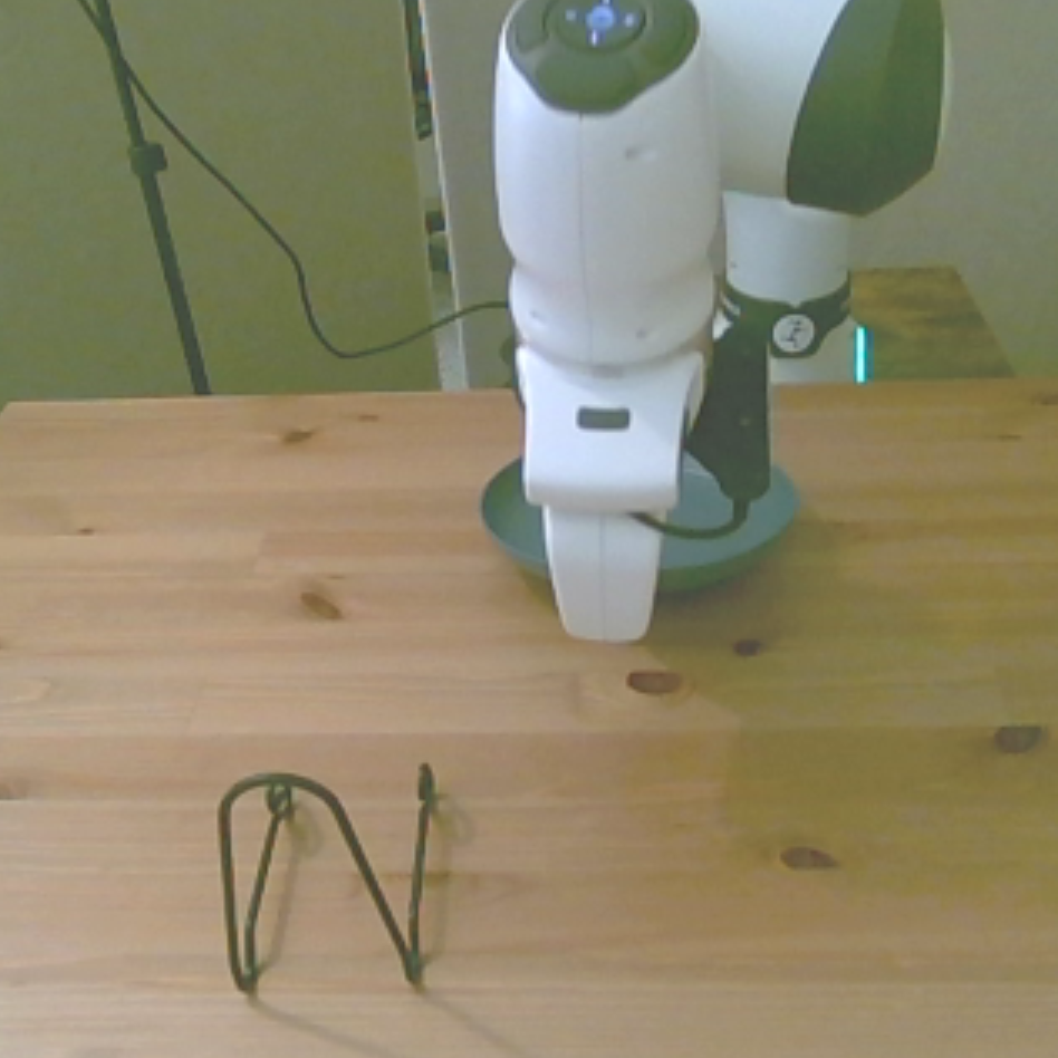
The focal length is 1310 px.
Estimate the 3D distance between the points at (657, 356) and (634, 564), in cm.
8.7
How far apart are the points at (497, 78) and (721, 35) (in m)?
0.106
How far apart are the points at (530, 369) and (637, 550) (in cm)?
8.8
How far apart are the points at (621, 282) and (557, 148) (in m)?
0.061
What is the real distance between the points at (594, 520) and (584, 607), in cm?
4.5
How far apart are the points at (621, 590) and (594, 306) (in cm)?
12.4
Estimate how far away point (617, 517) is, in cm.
54.6
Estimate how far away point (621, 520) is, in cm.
54.5
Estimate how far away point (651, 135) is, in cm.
45.9
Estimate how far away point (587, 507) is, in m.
0.535
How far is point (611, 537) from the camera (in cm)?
54.5
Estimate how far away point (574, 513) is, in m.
0.547
